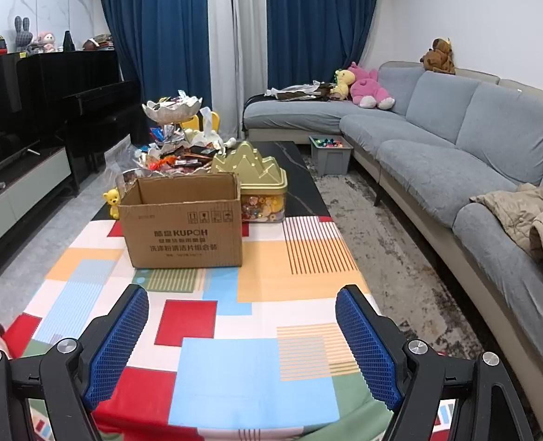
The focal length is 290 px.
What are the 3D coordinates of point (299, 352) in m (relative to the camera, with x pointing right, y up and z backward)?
(0.046, -0.204, -0.411)

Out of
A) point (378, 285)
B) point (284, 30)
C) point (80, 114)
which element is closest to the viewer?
point (378, 285)

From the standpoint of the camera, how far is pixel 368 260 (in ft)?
3.982

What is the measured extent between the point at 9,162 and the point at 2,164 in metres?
0.087

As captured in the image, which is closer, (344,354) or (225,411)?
(225,411)

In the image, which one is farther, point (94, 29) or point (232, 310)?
point (94, 29)

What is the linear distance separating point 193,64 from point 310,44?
122.1 centimetres

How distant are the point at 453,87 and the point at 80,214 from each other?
2.637 metres

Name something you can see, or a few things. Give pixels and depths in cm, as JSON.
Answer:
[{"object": "colourful checked cloth", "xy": [261, 352], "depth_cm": 40.9}, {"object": "white footed bowl", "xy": [172, 108], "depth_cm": 77.2}, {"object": "open brown cardboard box", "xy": [187, 222], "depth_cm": 50.9}, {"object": "grey toy bin", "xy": [331, 155], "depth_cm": 194.7}, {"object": "gold mountain-lid tin", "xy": [252, 176], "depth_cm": 67.7}, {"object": "grey sofa", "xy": [471, 148], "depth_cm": 134.0}]

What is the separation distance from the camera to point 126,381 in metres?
0.337

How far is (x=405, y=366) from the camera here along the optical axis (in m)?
0.076

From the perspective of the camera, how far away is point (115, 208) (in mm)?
728

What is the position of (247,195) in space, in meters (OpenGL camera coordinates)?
(-0.058, 0.059, -0.691)

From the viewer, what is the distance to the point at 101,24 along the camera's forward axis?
7.158ft

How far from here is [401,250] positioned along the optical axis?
1.274 meters

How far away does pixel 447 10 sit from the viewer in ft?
4.922

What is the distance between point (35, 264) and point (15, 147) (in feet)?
2.964

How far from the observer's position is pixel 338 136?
2143mm
